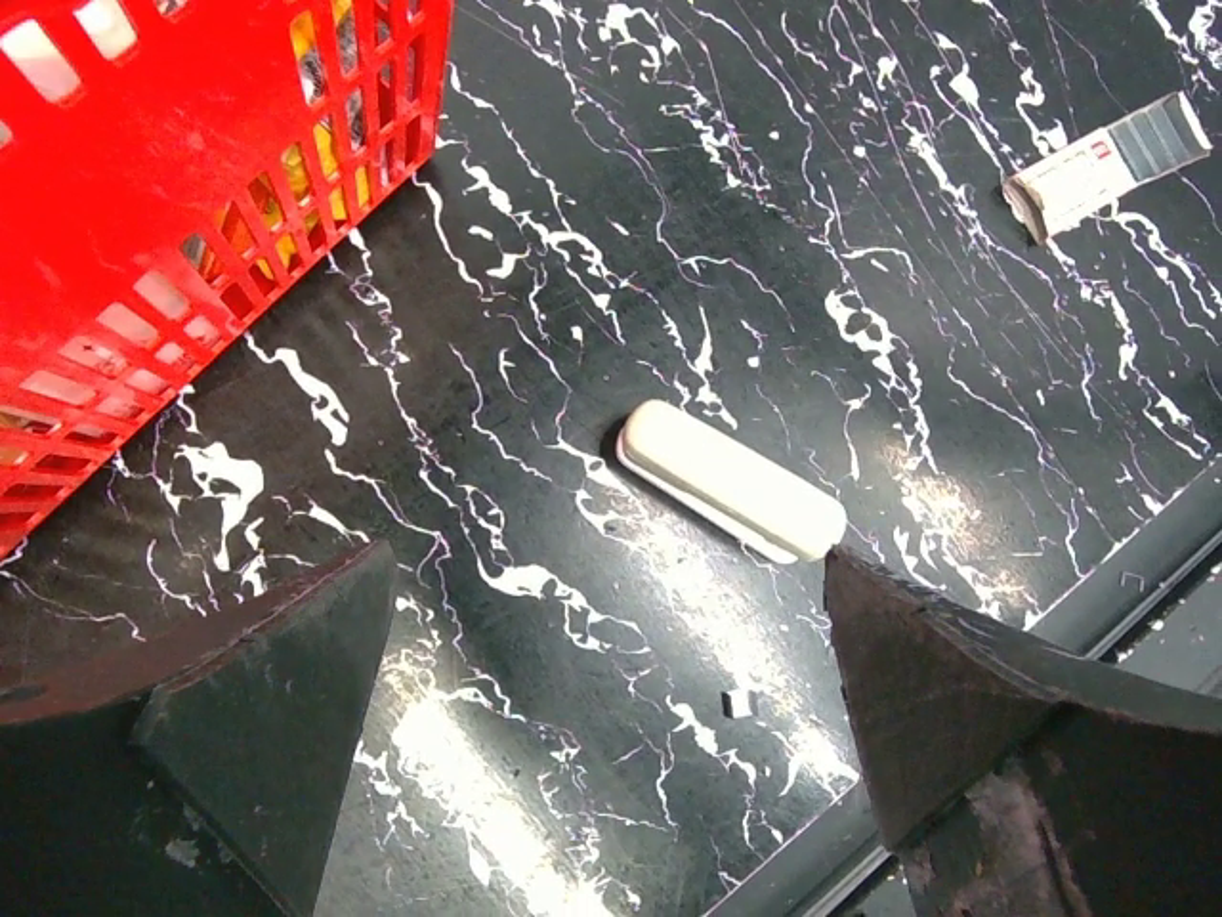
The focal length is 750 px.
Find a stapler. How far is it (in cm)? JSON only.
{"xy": [732, 482], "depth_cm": 31.9}
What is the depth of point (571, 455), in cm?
35.8
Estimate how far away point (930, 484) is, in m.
0.39
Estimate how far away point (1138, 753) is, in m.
0.06
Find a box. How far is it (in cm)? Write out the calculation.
Pixel: (1108, 161)
Edge pixels: (1087, 133), (1121, 195)
Size in pixels = √((1121 − 1087)² + (195 − 133)²) = 71 px
True size ≈ 4.0 cm
Distance from the camera = focal length × true size ÷ size in pixels = 750 × 4.0 ÷ 71 = 42.3 cm
